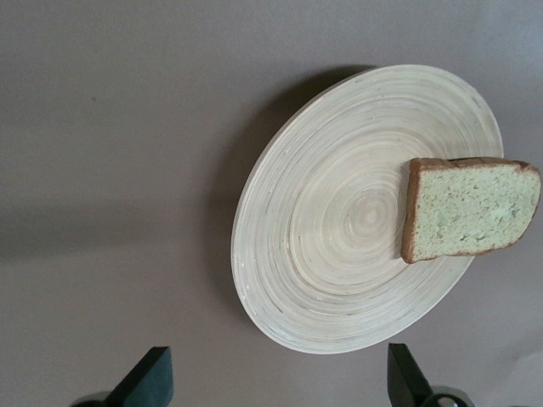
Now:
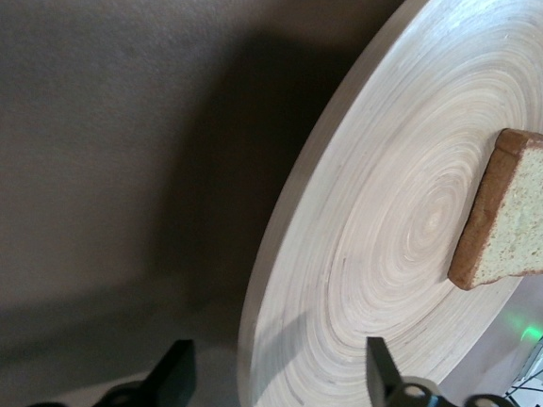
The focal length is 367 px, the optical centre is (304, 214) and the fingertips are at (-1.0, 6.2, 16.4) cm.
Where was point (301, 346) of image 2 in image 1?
[276, 279]
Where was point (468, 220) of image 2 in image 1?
[406, 217]
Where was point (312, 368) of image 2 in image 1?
[288, 295]
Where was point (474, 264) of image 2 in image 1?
[410, 245]
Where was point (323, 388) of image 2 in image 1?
[298, 309]
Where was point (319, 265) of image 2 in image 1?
[277, 237]
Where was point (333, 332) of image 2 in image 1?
[302, 277]
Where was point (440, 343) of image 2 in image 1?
[402, 302]
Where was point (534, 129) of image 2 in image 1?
[442, 156]
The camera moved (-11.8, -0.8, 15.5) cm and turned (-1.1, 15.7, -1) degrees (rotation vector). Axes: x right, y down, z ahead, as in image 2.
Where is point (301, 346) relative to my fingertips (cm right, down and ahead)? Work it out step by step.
Match in image 1: (276, 279)
Lens distortion: small
Corrected for the turn = (276, 279) rotated by (1.1, -15.7, 1) degrees = (169, 274)
Shift in x = 169 - 301 = -132 px
Pixels from centre = 169 - 304 = -135 px
Depth = (focal length * move right - pixels from centre * move ahead) / shift = (367 * (-11.8) - (-135) * 15.5) / (-132) = (-4330.6 - (-2092.5)) / (-132) = -2238.1 / (-132) = 17.0 cm
Right of the camera = (x - centre x) * depth / focal length = (301 - 304) * 17.0 / 367 = -0.1 cm
Down from the camera = (y - centre y) * depth / focal length = (346 - 214) * 17.0 / 367 = 6.1 cm
Offset = (right, down, depth) - fingertips = (-0.1, 6.1, 17.0) - (-1.0, 6.2, 16.4) = (0.9, -0.1, 0.6) cm
Is that point where the fingertips would close? maybe
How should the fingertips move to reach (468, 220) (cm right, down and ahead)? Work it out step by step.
Match in image 1: (406, 217)
Lens distortion: small
Corrected for the turn = (406, 217) rotated by (1.1, -15.7, 1) degrees = (303, 211)
Shift in x = 303 - 468 = -165 px
Pixels from centre = 303 - 304 = -1 px
Depth = (focal length * move right - pixels from centre * move ahead) / shift = (367 * (-11.8) - (-1) * 15.5) / (-165) = (-4330.6 - (-15.5)) / (-165) = -4315.1 / (-165) = 26.2 cm
Right of the camera = (x - centre x) * depth / focal length = (468 - 304) * 26.2 / 367 = 11.7 cm
Down from the camera = (y - centre y) * depth / focal length = (220 - 214) * 26.2 / 367 = 0.4 cm
Offset = (right, down, depth) - fingertips = (11.7, 0.4, 26.2) - (-1.0, 6.2, 16.4) = (12.7, -5.8, 9.8) cm
Is that point where the fingertips would close? no
